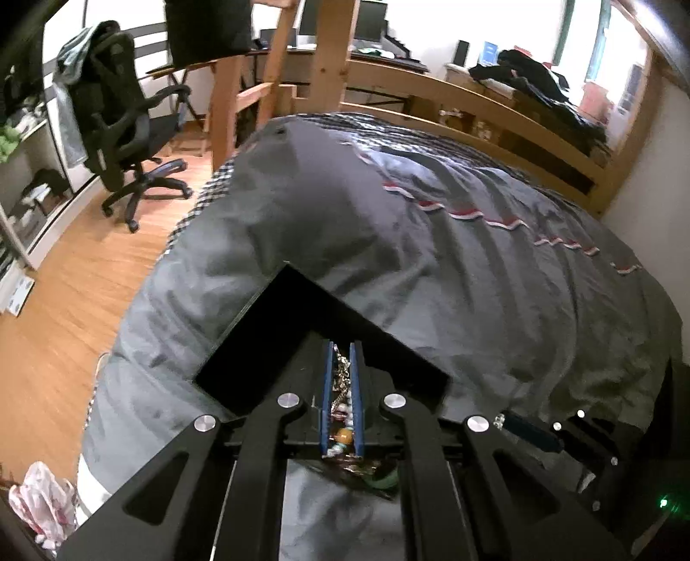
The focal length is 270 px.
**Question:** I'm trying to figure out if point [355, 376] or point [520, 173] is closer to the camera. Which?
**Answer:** point [355, 376]

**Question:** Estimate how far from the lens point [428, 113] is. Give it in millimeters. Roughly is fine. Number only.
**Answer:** 1364

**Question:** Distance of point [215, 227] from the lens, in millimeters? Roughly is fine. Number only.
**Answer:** 205

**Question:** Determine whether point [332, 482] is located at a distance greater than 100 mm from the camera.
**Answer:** Yes

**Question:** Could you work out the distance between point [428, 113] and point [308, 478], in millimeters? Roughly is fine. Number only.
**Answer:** 1824

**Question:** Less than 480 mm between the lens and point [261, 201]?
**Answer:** Yes

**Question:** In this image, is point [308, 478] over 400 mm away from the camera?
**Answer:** No

